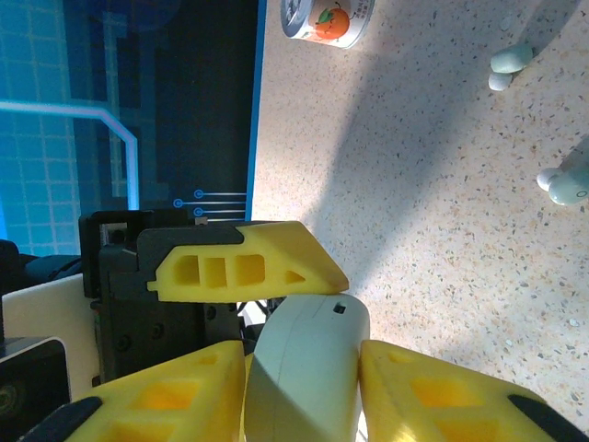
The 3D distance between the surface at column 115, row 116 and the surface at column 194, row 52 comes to 175 mm.
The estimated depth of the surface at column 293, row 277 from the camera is 114 mm.
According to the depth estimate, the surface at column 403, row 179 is 299 mm from the camera.
